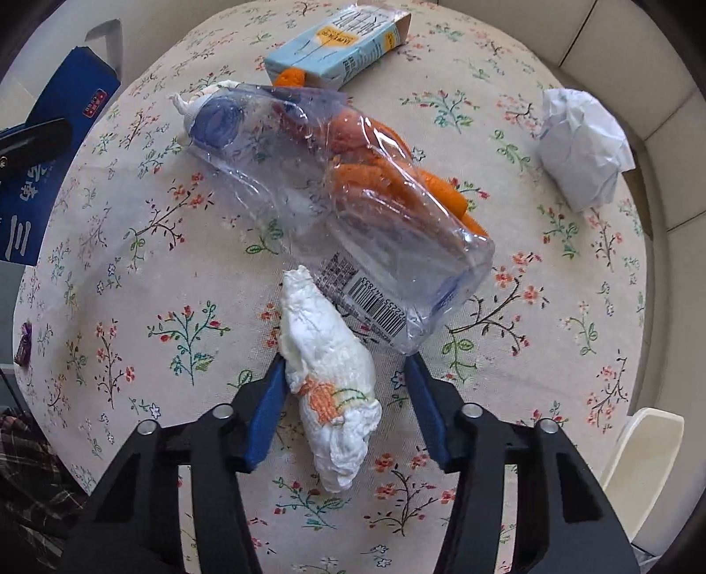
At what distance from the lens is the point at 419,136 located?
14.2cm

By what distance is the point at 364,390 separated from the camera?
0.10m

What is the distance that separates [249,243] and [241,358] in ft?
0.19

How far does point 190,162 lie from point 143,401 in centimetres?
15.8

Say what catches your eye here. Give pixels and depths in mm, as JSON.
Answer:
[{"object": "tissue wad", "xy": [328, 379], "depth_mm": 95}]

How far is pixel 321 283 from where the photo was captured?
125 mm

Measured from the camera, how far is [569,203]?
0.13 metres

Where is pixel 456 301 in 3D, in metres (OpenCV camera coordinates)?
(0.040, 0.003, 0.096)

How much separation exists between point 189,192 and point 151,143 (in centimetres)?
8.7

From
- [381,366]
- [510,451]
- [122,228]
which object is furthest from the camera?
[122,228]

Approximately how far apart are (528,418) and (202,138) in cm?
23.6

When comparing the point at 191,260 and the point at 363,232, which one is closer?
the point at 363,232

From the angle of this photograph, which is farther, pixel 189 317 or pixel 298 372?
pixel 189 317

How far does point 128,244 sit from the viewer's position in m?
0.14

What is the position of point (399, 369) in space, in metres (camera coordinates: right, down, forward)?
(0.024, 0.036, 0.120)

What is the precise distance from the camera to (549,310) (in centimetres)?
12.1

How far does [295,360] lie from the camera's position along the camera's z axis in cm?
9.9

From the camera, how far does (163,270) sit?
0.13 meters
